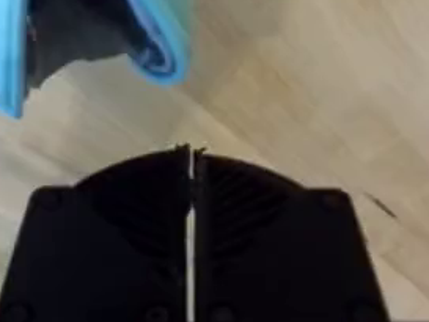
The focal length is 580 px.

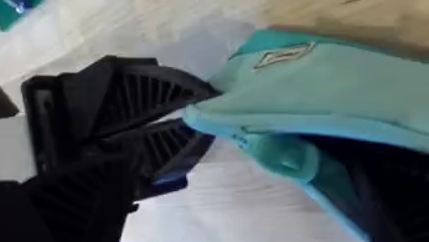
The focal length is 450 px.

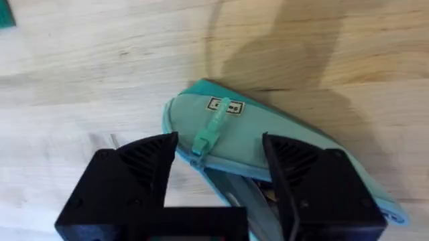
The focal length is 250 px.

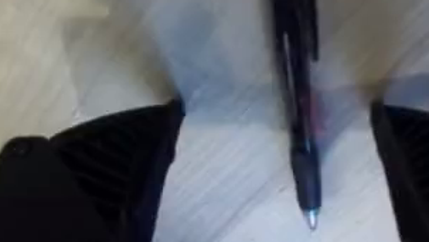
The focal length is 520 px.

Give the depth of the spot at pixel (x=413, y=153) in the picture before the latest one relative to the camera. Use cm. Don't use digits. twenty-five centimetres
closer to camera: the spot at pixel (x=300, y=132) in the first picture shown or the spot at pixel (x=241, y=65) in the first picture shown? the spot at pixel (x=241, y=65) in the first picture shown
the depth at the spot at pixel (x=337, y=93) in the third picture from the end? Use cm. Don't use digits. twenty-one centimetres
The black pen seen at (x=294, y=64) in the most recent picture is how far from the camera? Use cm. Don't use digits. nineteen centimetres
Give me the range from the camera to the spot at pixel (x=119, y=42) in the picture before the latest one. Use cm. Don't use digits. twenty-eight centimetres
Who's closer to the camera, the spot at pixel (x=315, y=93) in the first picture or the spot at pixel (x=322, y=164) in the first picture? the spot at pixel (x=315, y=93) in the first picture
